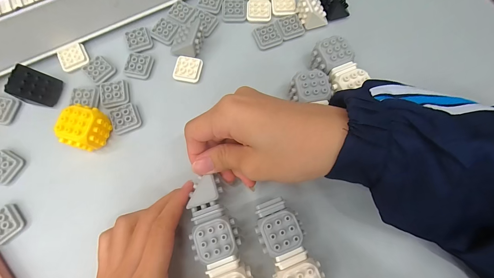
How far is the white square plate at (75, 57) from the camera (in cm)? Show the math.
Endpoints: (59, 63), (86, 51)
Physical size: about 3.1 cm
Size in the image = sqrt((86 - 59)^2 + (63 - 51)^2) = 30 px
Focal length: about 250 px
Distance from the camera = focal length * physical size / size in the image = 250 * 3.1 / 30 = 25.8 cm
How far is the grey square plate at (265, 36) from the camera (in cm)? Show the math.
Endpoints: (255, 41), (279, 31)
Physical size: about 2.9 cm
Size in the image = sqrt((279 - 255)^2 + (41 - 31)^2) = 26 px
Distance from the camera = focal length * physical size / size in the image = 250 * 2.9 / 26 = 27.9 cm
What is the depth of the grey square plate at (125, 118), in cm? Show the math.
Endpoints: (112, 123), (139, 113)
Physical size: about 2.9 cm
Size in the image = sqrt((139 - 112)^2 + (123 - 113)^2) = 29 px
Distance from the camera = focal length * physical size / size in the image = 250 * 2.9 / 29 = 25.0 cm
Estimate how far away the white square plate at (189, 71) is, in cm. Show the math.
Endpoints: (174, 67), (201, 72)
Physical size: about 2.9 cm
Size in the image = sqrt((201 - 174)^2 + (72 - 67)^2) = 27 px
Distance from the camera = focal length * physical size / size in the image = 250 * 2.9 / 27 = 26.9 cm
